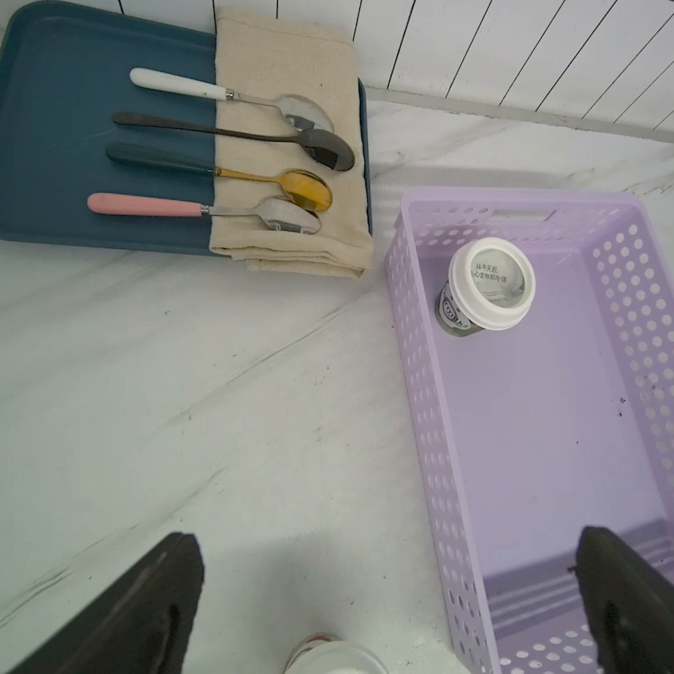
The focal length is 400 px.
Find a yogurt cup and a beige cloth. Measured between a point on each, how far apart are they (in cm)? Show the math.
Yogurt cup: at (486, 294), depth ~ 31.7 cm
Beige cloth: at (275, 58), depth ~ 38.4 cm
Gap in the image plane ~ 28.3 cm
Depth gap = 38.4 - 31.7 = 6.7 cm
Distance = sqrt(gap in the image plane**2 + depth gap**2) = sqrt(28.3**2 + 6.7**2) = 29.1 cm
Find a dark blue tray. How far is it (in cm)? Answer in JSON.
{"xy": [37, 163], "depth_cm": 31.7}
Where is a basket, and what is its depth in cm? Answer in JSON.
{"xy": [569, 424], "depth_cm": 38.0}
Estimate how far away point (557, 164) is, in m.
0.49
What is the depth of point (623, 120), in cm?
57.3
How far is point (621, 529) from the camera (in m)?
0.36
